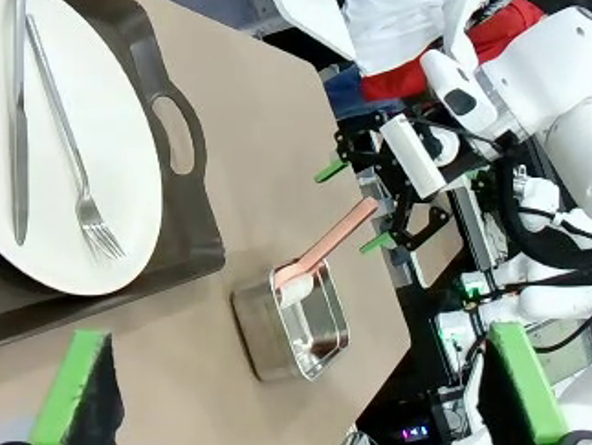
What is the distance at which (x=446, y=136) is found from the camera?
599mm

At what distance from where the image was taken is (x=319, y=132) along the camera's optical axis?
1.184m

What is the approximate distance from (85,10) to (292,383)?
0.463 metres

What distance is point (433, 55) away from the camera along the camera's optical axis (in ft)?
2.019

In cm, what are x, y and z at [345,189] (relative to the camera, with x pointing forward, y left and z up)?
(121.3, -9.0, 6.0)

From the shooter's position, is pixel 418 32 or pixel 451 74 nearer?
pixel 451 74

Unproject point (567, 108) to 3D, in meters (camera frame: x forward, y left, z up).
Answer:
(0.602, -0.263, 0.106)

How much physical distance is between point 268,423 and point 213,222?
21.7cm

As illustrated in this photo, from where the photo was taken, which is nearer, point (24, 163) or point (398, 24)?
point (24, 163)

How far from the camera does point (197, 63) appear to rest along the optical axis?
2.607 feet

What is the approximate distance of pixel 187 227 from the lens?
2.109 feet

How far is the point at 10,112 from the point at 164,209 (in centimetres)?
20.1

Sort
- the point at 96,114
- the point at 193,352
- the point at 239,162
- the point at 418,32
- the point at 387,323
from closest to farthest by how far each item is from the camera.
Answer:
the point at 96,114 → the point at 193,352 → the point at 239,162 → the point at 387,323 → the point at 418,32

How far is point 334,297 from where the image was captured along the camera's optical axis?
821 millimetres

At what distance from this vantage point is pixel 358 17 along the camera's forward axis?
1.991 metres

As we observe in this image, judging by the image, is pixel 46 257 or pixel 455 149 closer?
pixel 46 257

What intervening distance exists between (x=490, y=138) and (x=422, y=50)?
1442 mm

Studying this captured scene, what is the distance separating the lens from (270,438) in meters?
0.667

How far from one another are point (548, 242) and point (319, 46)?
135.1 centimetres

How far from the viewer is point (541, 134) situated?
0.633m

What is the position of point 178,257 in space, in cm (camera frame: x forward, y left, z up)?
(61.0, 10.8, -3.3)

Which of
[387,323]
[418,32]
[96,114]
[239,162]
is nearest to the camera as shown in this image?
[96,114]

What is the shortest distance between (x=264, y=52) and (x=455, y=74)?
501 mm
